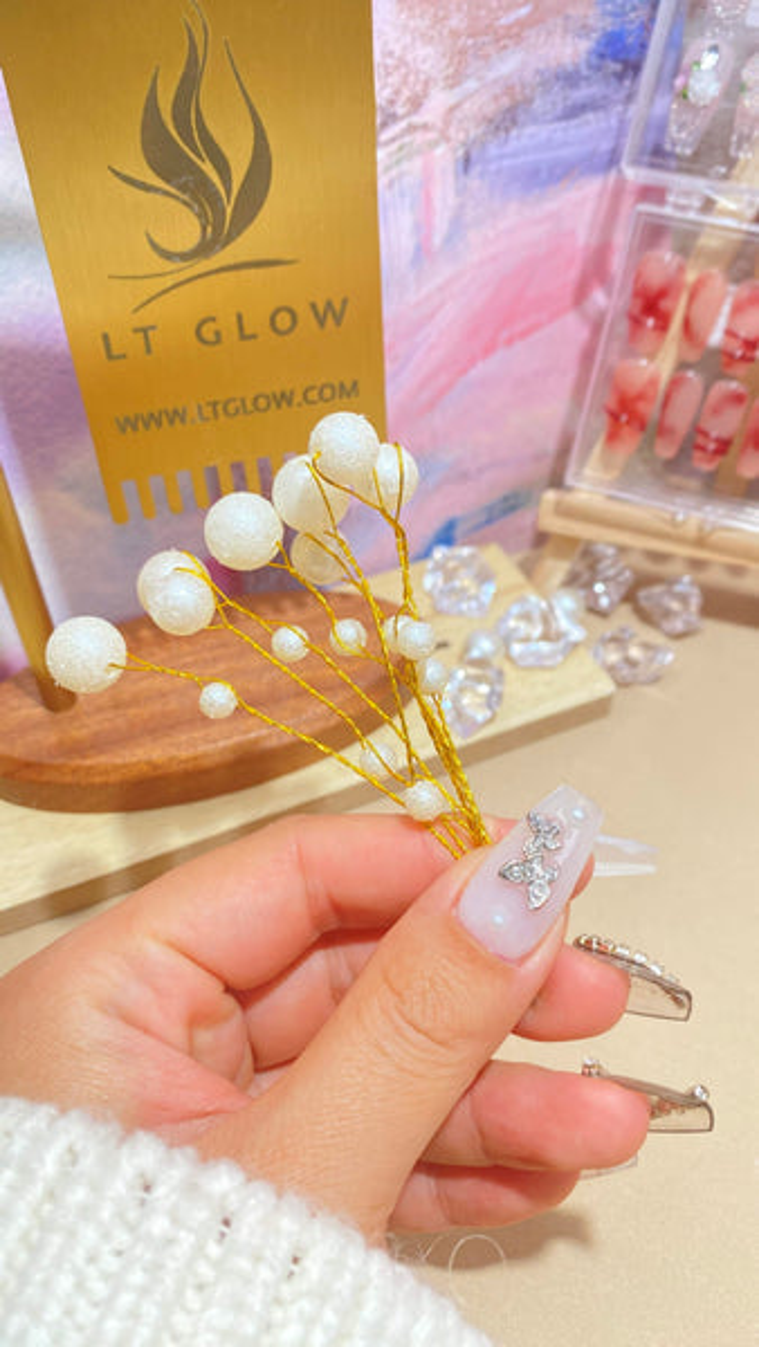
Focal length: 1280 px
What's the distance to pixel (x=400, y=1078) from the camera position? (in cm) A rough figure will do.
About 18 centimetres from the camera.
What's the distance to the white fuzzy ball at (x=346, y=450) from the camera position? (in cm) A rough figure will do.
About 18 centimetres from the camera.
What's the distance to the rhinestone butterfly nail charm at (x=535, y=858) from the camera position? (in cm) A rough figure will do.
About 19 centimetres from the camera.
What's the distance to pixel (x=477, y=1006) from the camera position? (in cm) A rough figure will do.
About 18 centimetres from the camera.
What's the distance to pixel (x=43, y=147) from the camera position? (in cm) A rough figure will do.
About 21 centimetres from the camera.
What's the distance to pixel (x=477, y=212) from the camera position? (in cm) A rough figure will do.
About 27 centimetres from the camera.
